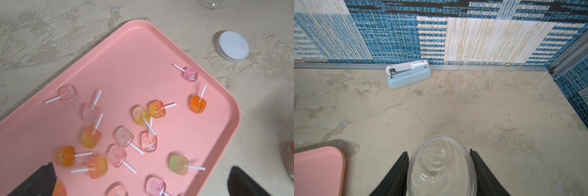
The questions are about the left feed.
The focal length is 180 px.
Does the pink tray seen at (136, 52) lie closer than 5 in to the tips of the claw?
No
